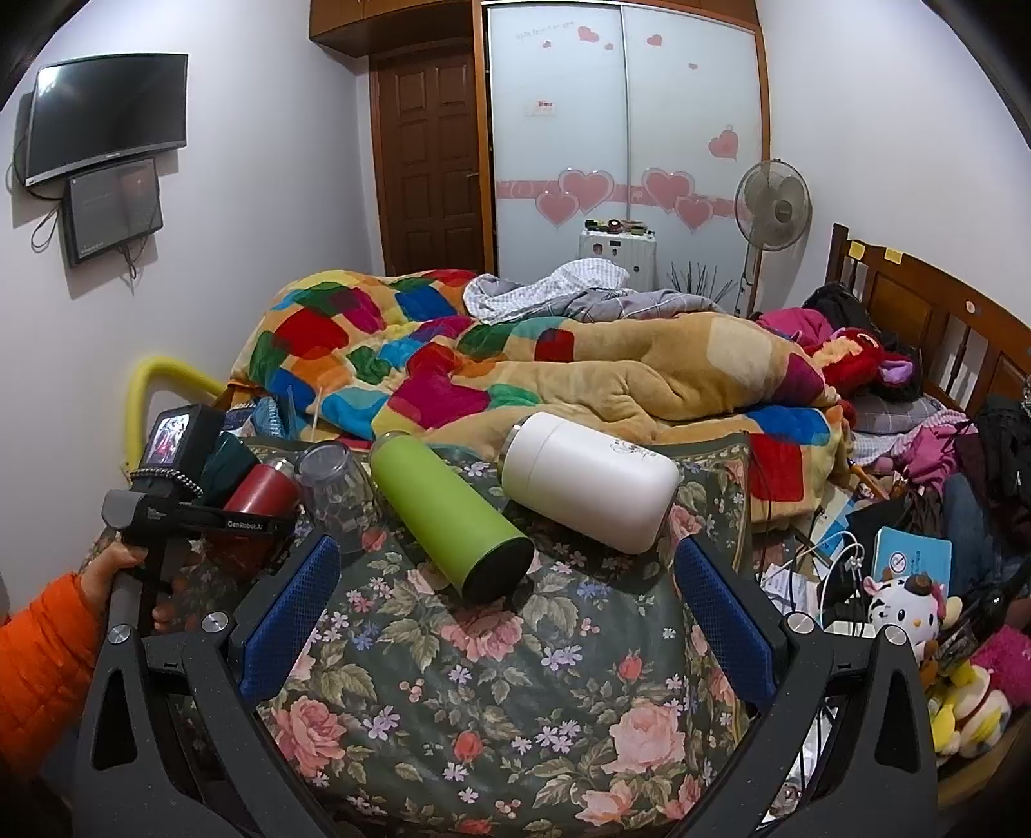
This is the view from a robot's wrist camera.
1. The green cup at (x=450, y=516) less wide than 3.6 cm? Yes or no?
no
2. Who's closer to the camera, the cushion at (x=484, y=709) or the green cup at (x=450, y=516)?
the cushion
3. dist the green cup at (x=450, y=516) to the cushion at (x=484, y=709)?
about 14 cm
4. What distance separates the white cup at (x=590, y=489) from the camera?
about 29 cm
